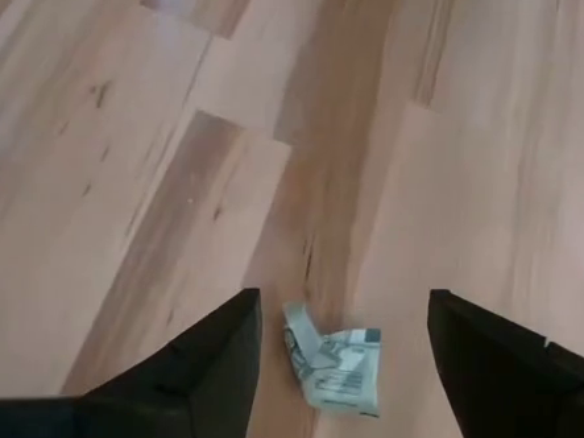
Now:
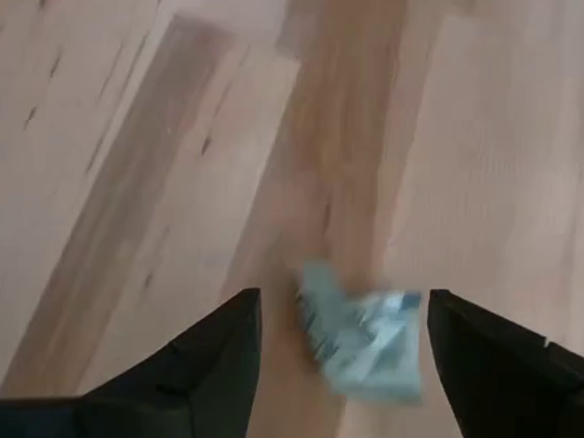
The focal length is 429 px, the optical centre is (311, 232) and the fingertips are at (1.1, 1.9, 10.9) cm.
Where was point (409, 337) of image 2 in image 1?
[370, 363]
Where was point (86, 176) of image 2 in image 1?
[125, 237]
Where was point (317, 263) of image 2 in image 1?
[300, 303]
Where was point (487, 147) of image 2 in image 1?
[440, 212]
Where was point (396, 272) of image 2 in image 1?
[362, 312]
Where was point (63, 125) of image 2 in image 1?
[110, 198]
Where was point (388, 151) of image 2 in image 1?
[359, 215]
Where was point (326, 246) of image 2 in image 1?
[307, 290]
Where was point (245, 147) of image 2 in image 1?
[247, 213]
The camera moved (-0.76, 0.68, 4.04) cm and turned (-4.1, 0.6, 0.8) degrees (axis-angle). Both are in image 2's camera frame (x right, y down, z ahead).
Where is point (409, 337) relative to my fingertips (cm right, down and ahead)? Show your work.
Match in image 1: (370, 363)
Lens distortion: small
With the camera's turn undone = (370, 363) rotated by (4.1, -0.6, -0.8) degrees = (366, 329)
Disparity in x = 366 − 409 = -43 px
Pixels from centre = 366 − 311 = 55 px
Depth = (focal length × move right − pixels from centre × move ahead) ÷ disparity = (429 × (-0.76) − 55 × 4.04) ÷ (-43) = (-326.04 − 222.2) ÷ (-43) = -548.24 ÷ (-43) = 12.7 cm
Right of the camera = (x − centre x) × depth ÷ focal length = (409 − 311) × 12.7 ÷ 429 = 2.9 cm
Down from the camera = (y − centre y) × depth ÷ focal length = (337 − 232) × 12.7 ÷ 429 = 3.1 cm
From the fingertips = (right, down, depth) − fingertips = (2.9, 3.1, 12.7) − (1.1, 1.9, 10.9) = (1.8, 1.2, 1.8) cm
Between the fingers? no
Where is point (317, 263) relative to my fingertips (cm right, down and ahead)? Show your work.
Match in image 1: (300, 303)
Lens distortion: small
With the camera's turn undone = (300, 303) rotated by (4.1, -0.6, -0.8) degrees = (296, 272)
Disparity in x = 296 − 317 = -21 px
Pixels from centre = 296 − 311 = -15 px
Depth = (focal length × move right − pixels from centre × move ahead) ÷ disparity = (429 × (-0.76) − (-15) × 4.04) ÷ (-21) = (-326.04 − (-60.6)) ÷ (-21) = -265.44 ÷ (-21) = 12.6 cm
Right of the camera = (x − centre x) × depth ÷ focal length = (317 − 311) × 12.6 ÷ 429 = 0.2 cm
Down from the camera = (y − centre y) × depth ÷ focal length = (263 − 232) × 12.6 ÷ 429 = 0.9 cm
From the fingertips = (right, down, depth) − fingertips = (0.2, 0.9, 12.6) − (1.1, 1.9, 10.9) = (-0.9, -1.0, 1.7) cm
Between the fingers? no
